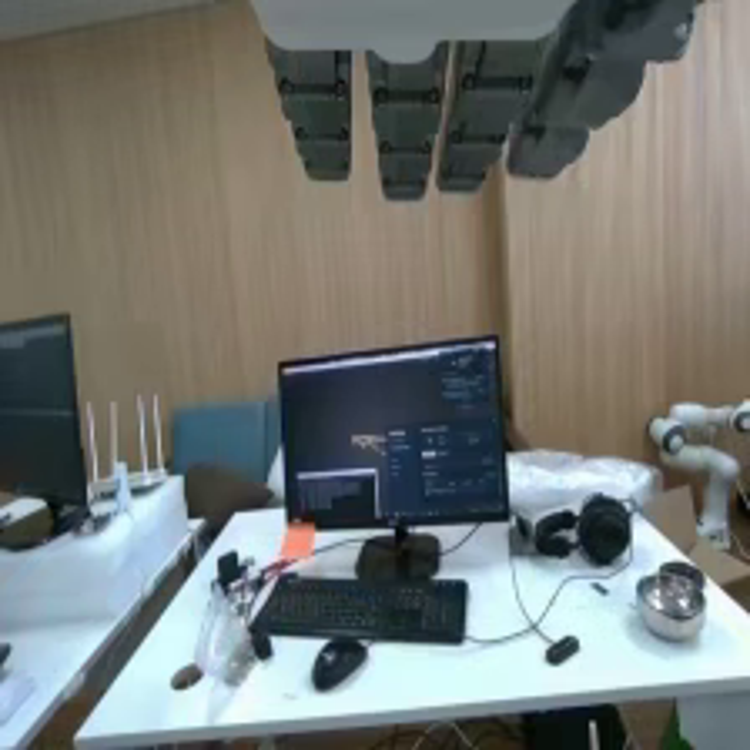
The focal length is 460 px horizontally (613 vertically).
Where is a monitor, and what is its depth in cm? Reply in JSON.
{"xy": [393, 440], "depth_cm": 112.0}
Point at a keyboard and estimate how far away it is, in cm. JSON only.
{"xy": [313, 607], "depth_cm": 99.8}
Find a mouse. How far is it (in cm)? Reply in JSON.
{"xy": [336, 661], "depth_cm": 82.6}
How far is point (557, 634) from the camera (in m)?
0.861
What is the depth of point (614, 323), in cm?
258.0
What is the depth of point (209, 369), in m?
2.930
